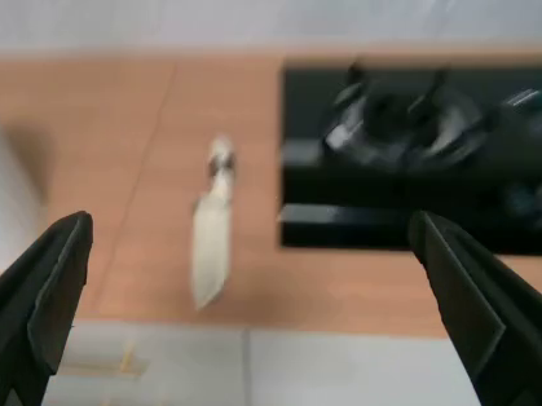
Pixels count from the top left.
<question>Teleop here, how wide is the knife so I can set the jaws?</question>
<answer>~4.0 centimeters</answer>
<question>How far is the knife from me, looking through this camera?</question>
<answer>~47.8 centimeters</answer>
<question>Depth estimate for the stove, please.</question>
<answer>~51.8 centimeters</answer>
